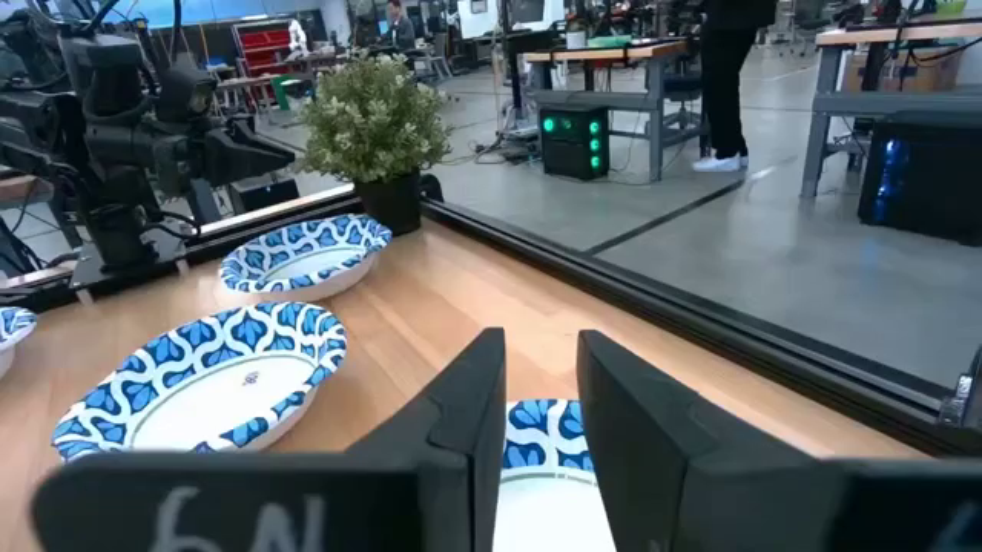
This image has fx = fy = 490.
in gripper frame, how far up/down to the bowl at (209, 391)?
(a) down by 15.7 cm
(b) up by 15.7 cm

(a) down by 15.7 cm

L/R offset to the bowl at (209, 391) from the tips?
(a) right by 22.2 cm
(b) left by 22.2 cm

(b) left by 22.2 cm

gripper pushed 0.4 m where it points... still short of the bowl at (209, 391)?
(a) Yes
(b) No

(b) No

